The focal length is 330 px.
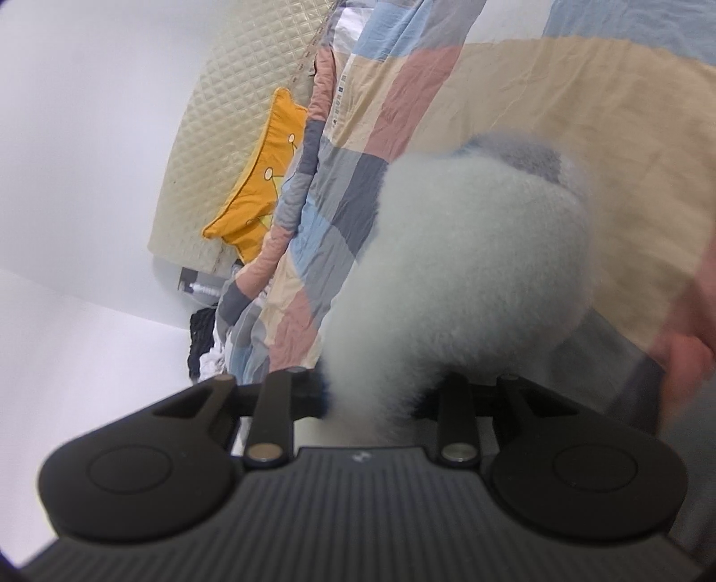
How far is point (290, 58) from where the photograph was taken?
3.481 feet

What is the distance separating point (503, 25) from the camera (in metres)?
0.343

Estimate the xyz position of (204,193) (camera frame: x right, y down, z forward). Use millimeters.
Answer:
(-690, -362, 1274)

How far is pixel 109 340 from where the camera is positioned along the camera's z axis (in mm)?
1364

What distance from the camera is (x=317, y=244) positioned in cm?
75.4

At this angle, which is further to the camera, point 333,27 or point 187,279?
point 187,279

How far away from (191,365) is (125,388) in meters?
0.384

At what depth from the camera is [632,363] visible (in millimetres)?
159

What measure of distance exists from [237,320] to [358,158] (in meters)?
0.683

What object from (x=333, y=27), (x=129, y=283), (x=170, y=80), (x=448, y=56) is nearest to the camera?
(x=448, y=56)

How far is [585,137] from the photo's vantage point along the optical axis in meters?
0.218

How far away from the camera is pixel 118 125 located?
3.513 ft

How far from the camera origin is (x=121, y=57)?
0.906m

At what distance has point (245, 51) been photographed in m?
1.000

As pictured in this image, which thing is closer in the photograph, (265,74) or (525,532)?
(525,532)

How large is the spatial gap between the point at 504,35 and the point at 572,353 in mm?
417

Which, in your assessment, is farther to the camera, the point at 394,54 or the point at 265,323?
the point at 265,323

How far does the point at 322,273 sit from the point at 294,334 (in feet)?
0.527

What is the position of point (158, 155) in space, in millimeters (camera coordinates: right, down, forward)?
(-937, -553, 1217)

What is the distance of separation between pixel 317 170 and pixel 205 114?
2.121 feet

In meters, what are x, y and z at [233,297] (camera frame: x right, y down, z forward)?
(-0.423, 0.067, 1.006)

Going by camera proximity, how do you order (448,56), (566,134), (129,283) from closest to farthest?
(566,134)
(448,56)
(129,283)

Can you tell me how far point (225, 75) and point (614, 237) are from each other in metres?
1.352
